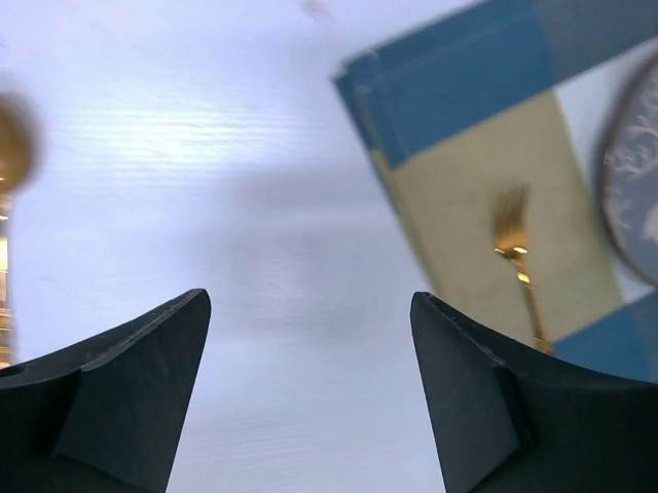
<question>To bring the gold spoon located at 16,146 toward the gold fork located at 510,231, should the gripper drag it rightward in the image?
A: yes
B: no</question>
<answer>A</answer>
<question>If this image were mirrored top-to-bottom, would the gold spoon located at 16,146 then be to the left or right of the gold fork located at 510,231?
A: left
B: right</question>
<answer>A</answer>
